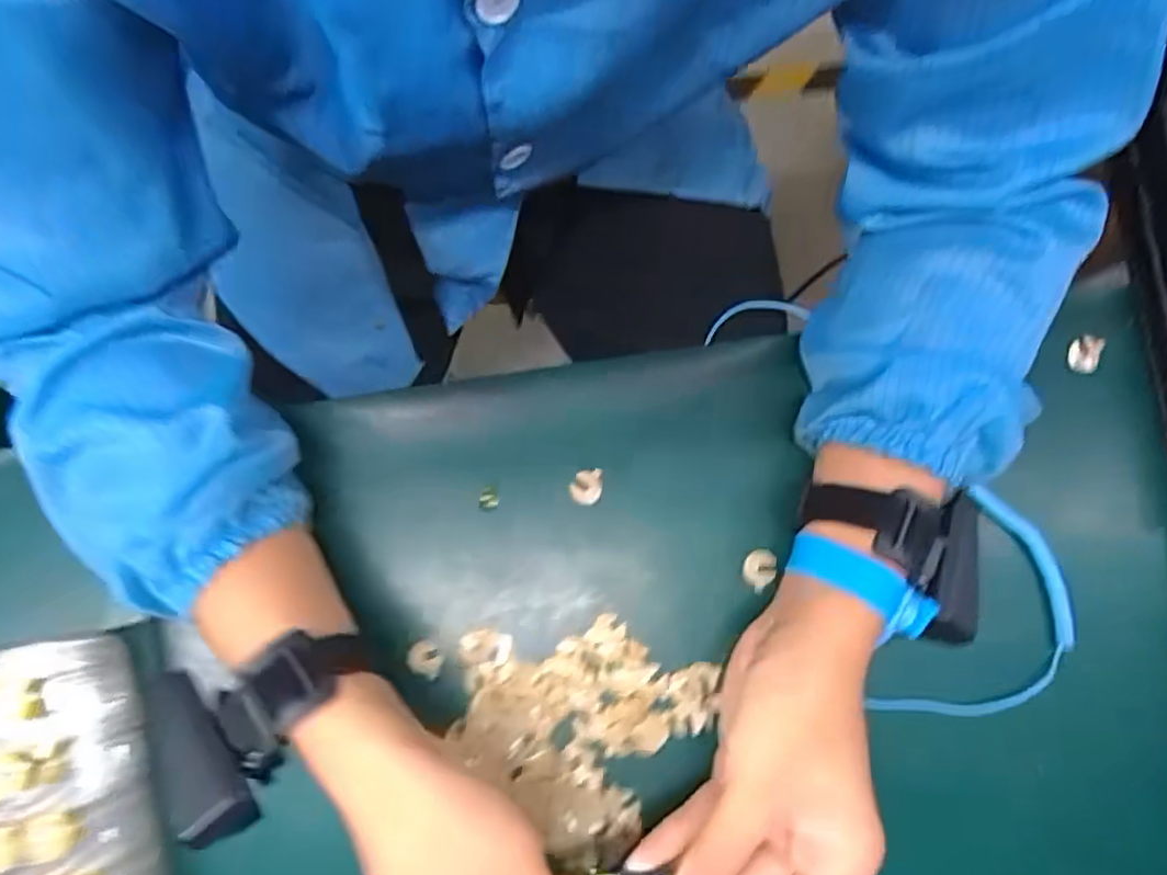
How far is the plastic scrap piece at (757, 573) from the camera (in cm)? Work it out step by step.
Edges: (758, 548), (758, 593)
Physical size ≈ 2.4 cm
Apparent size = 593 - 548 = 45 px
Focal length ≈ 730 px
Depth = focal length × physical size / apparent size = 730 × 2.4 / 45 = 38.9 cm
